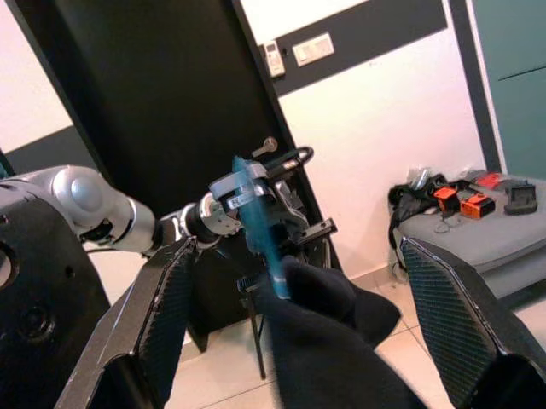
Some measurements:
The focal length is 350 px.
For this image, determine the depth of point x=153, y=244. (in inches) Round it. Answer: Maybe 17 inches.
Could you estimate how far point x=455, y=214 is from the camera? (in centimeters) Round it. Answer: It's roughly 112 centimeters from the lens.
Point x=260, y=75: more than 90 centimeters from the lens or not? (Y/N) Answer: Y
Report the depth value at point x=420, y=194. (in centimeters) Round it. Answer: 122 centimeters or so.
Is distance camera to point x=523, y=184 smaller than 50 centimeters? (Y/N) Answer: N
